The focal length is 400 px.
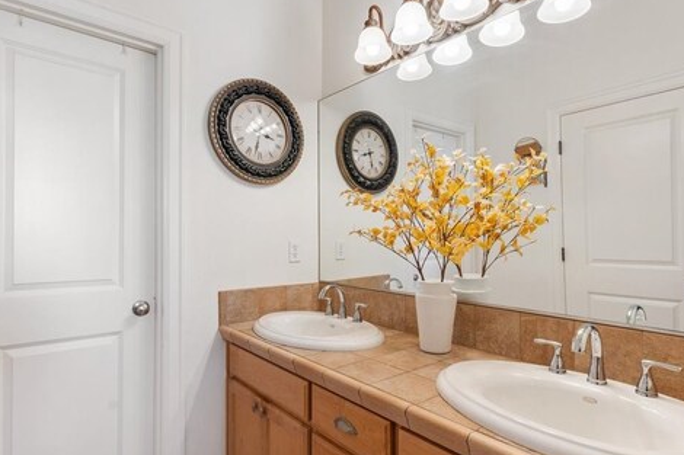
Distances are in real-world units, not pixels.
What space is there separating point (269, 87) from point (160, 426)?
5.32 feet

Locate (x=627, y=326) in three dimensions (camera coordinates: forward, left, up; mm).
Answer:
(1087, -780, -271)

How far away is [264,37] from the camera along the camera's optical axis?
2045mm

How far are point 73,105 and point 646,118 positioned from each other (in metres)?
1.94

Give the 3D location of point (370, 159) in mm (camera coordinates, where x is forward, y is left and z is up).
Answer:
(2022, -141, 336)

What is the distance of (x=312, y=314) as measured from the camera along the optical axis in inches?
75.6

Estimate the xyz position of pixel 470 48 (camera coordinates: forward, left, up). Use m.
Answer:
(1.55, -0.49, 0.67)

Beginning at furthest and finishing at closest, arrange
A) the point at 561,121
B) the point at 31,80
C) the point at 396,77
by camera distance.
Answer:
the point at 396,77
the point at 31,80
the point at 561,121

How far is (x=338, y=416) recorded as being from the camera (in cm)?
118

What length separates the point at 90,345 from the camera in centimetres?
161

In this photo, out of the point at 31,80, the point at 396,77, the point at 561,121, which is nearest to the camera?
the point at 561,121

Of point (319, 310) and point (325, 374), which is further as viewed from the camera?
point (319, 310)

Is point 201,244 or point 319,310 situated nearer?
point 201,244

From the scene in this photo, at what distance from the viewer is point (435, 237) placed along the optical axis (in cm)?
134

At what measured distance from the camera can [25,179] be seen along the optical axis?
4.90 ft

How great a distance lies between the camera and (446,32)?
5.45 ft

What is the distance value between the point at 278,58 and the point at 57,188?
1171 millimetres

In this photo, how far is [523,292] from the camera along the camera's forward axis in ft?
4.38

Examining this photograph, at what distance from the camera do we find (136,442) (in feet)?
5.56

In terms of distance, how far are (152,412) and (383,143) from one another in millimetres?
1596

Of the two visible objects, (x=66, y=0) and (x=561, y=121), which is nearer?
(x=561, y=121)

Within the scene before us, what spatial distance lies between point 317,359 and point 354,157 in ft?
3.63

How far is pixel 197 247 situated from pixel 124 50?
874 millimetres
